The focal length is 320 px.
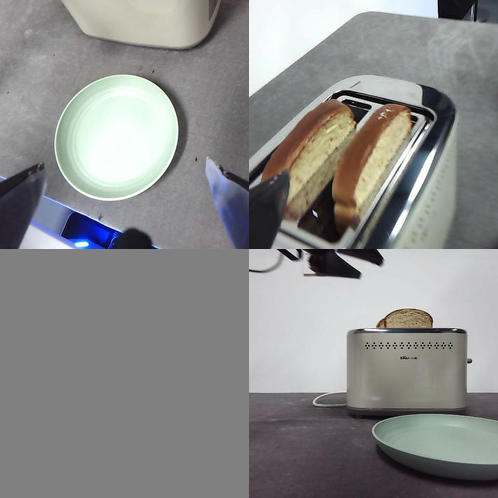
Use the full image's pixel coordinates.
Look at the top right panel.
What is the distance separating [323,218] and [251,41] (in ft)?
1.82

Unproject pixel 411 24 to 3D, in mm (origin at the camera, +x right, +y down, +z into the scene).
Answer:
(109, -282, 889)

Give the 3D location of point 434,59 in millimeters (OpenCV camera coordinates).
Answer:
(142, -152, 729)

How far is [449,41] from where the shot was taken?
30.99 inches

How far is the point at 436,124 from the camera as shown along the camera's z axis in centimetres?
29.5

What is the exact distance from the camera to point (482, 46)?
742 mm

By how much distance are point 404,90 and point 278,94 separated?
1.440ft

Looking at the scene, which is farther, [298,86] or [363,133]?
[298,86]

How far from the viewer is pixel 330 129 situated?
0.899 feet

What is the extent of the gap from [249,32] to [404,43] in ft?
1.19

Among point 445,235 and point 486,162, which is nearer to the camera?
point 445,235

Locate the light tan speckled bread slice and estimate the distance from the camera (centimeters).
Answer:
(379, 158), 25.0 centimeters

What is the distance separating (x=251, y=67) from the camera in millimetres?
707

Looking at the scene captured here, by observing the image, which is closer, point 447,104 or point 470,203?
point 447,104

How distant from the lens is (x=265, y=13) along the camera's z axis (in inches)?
27.71

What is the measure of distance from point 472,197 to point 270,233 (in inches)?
14.60

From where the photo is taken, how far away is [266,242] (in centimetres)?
11.6

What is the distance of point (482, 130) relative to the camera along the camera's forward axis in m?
0.53
